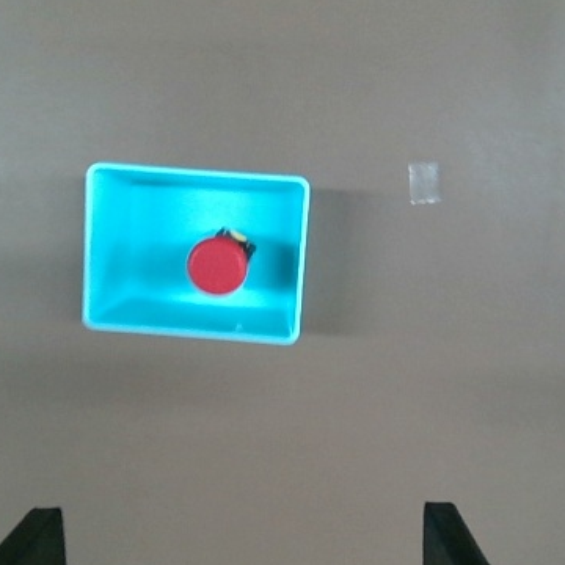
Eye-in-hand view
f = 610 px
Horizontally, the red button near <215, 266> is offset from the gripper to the left.
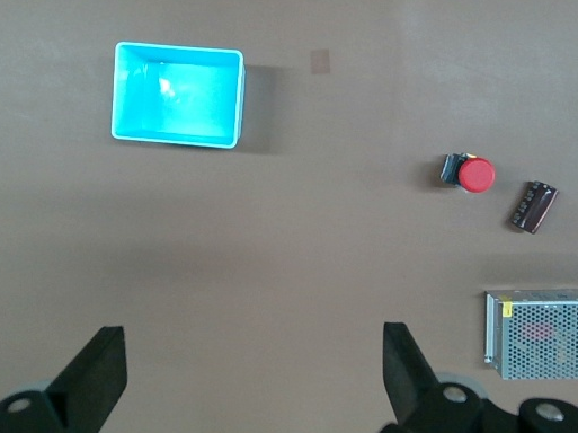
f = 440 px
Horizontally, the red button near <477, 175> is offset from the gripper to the right.
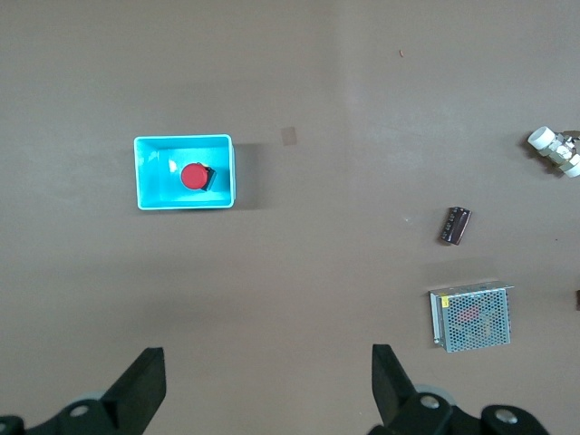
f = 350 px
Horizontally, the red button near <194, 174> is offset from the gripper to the left.
